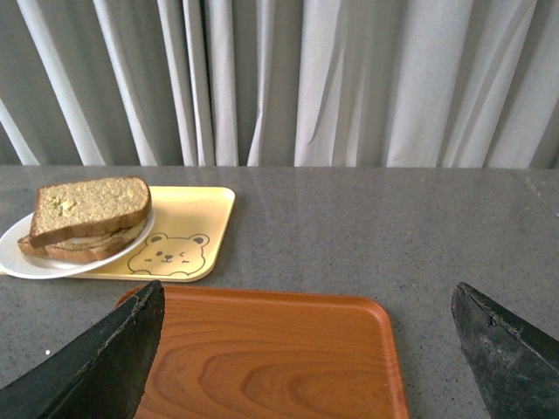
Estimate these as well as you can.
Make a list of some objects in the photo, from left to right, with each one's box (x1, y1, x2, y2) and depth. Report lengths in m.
white curtain: [0, 0, 559, 168]; 0.620 m
white plate: [0, 209, 155, 279]; 0.449 m
sandwich: [17, 176, 151, 263]; 0.441 m
yellow bear tray: [74, 187, 235, 283]; 0.506 m
brown wooden tray: [135, 285, 409, 419]; 0.350 m

